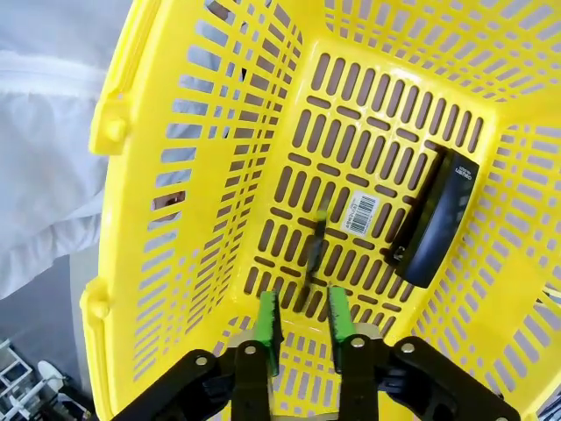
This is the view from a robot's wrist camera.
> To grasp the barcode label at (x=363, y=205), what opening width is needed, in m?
approximately 0.025 m
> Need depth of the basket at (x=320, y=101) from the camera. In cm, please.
approximately 26.4 cm
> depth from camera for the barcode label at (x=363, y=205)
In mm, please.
approximately 280 mm
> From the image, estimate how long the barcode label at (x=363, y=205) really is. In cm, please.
approximately 3.8 cm
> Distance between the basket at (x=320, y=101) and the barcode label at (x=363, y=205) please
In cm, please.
approximately 10.1 cm
